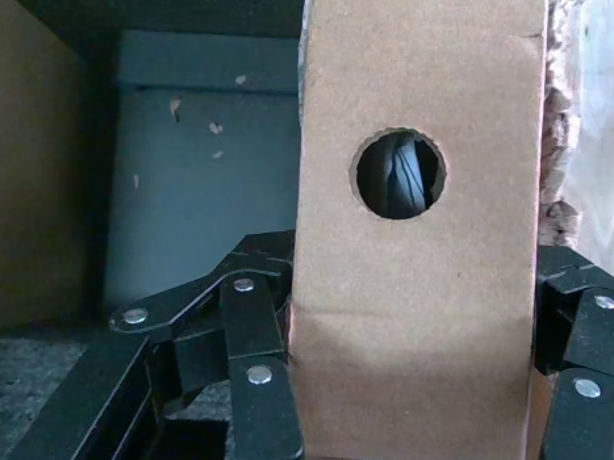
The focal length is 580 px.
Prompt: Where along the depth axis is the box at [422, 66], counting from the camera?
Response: 11.4 cm

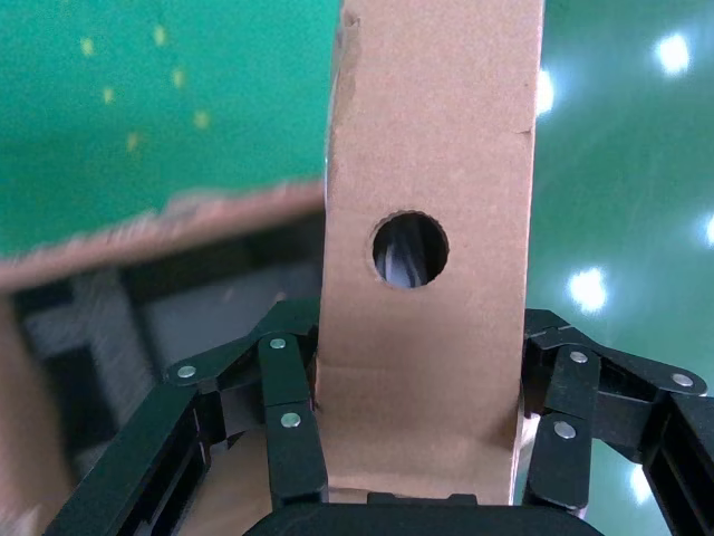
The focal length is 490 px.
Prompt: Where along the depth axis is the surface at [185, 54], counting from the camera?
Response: 54.4 cm

